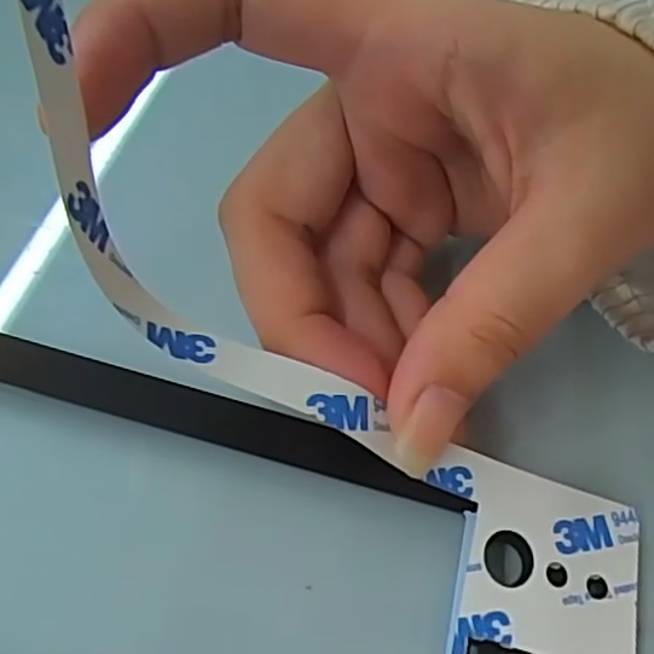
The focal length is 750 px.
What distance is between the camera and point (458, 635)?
0.14 meters

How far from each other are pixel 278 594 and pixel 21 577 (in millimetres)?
47

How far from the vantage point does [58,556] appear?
0.495 feet

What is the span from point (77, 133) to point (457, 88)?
0.07 meters

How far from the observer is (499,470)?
15.6 cm

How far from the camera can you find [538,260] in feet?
0.45

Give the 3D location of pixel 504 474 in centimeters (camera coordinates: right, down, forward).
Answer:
(3.7, 3.1, 15.6)

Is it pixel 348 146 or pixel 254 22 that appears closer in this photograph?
pixel 254 22

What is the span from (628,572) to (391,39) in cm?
11.6

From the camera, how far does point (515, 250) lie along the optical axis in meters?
0.14

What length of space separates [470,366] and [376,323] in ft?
0.10

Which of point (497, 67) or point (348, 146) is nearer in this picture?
point (497, 67)

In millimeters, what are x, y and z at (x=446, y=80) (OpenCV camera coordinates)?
(23, -47, 137)

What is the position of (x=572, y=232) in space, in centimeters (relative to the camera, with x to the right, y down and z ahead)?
(4.6, -1.8, 13.5)

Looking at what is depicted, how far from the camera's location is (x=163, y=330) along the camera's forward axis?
0.14 metres

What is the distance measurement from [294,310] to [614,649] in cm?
9.1

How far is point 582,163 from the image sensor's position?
13.6 cm

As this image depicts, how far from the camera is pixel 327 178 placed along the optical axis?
154mm

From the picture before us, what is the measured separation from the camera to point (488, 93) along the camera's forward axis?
0.14 m

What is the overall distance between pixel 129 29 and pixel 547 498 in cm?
12.1
